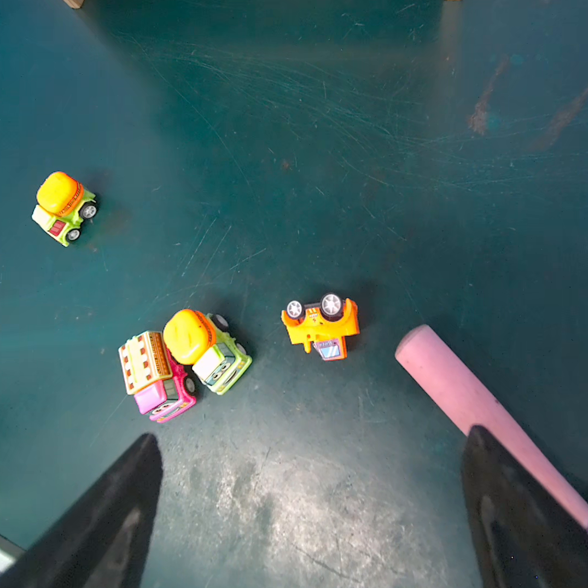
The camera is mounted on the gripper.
If the image were rotated 90 degrees clockwise, would the pink handle at (425,354) be above or below the orange car at (319,327)? -> Below
With left and right reversed by mistake, which of the pink handle at (425,354) or the orange car at (319,327) would be picked as 'the one on the right'? -> The orange car
